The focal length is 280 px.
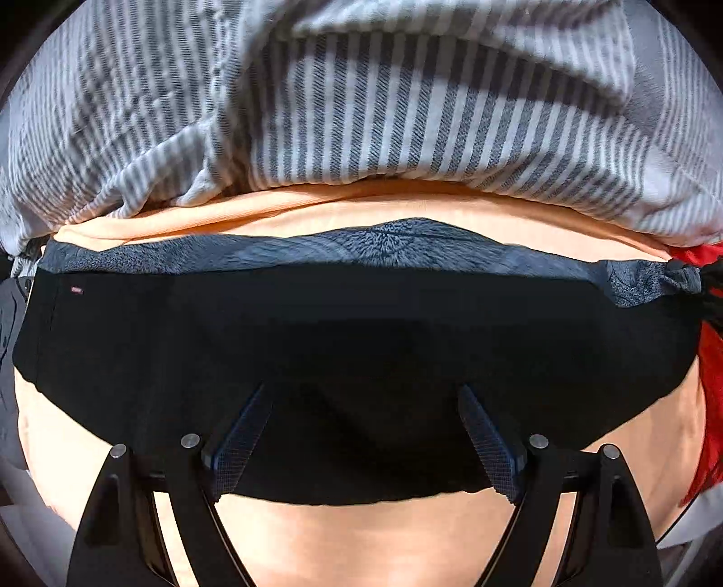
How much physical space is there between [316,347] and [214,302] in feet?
0.273

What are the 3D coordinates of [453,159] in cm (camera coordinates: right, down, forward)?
(6.7, -10.6, 17.0)

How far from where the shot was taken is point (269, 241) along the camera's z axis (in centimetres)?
19.4

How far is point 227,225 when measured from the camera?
0.705 feet

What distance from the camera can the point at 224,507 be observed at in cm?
13.0

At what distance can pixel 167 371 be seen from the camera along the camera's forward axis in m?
0.150

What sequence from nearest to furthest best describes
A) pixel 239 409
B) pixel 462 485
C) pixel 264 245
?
pixel 239 409 → pixel 462 485 → pixel 264 245

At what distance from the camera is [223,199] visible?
21.1cm

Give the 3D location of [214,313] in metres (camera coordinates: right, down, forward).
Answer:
(-0.101, 0.005, 0.169)

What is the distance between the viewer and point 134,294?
0.573 feet

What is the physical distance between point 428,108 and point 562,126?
0.109 metres

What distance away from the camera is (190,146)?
16.9cm

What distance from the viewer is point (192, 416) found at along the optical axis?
13.6 centimetres

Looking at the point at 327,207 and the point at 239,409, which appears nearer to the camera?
the point at 239,409

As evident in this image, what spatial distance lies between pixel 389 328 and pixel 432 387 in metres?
0.043

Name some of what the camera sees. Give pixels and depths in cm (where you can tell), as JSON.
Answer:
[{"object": "striped grey blanket", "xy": [362, 104]}, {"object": "black pants", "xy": [344, 352], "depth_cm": 15.4}, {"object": "red cushion", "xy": [712, 389]}]

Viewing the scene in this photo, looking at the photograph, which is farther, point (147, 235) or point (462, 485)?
point (147, 235)

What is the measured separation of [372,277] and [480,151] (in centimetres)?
12.3
